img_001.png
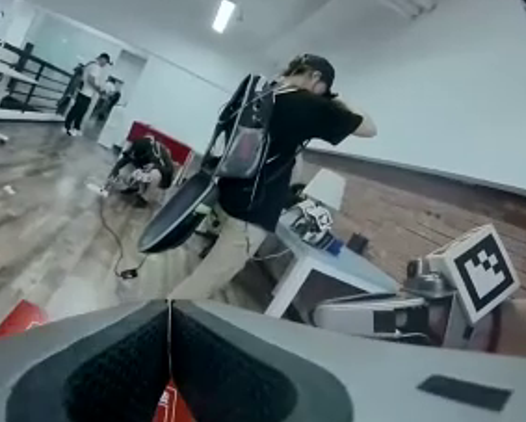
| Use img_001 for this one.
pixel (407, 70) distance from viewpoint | 2.16 meters |
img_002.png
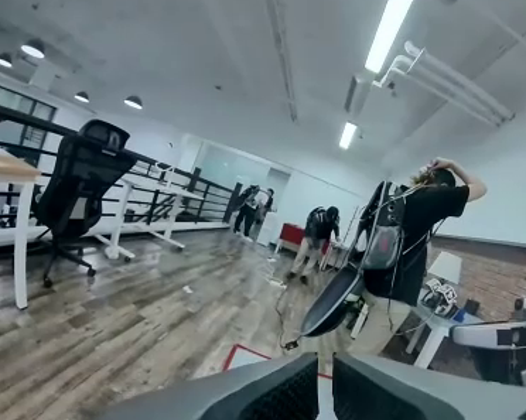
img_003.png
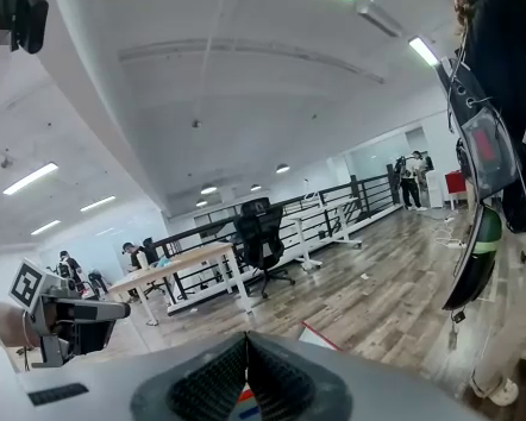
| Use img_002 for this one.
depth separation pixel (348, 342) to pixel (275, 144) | 3.69 meters |
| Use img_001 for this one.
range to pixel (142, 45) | 4.19 meters |
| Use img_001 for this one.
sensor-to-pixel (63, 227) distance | 1.58 meters |
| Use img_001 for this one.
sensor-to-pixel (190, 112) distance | 4.85 meters |
